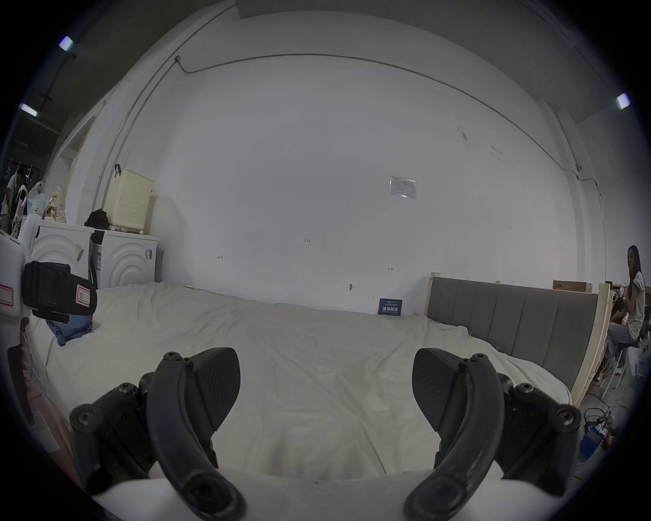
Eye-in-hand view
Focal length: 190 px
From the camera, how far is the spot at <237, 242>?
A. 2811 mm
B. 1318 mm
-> B
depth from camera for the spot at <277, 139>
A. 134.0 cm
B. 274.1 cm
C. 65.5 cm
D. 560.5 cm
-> A
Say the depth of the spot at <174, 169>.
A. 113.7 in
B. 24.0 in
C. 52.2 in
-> C
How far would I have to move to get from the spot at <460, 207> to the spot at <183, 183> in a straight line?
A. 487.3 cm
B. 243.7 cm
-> B
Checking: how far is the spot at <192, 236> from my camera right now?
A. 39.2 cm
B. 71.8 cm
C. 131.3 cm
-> C
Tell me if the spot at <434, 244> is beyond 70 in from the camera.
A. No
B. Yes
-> A
